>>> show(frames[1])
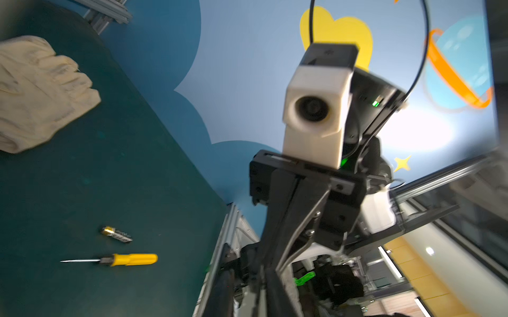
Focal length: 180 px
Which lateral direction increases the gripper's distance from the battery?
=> Right.
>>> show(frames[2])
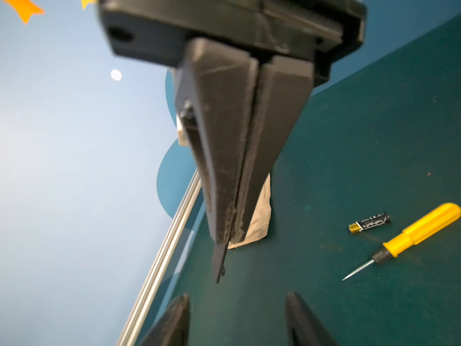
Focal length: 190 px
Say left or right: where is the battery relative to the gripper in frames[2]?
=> Right.
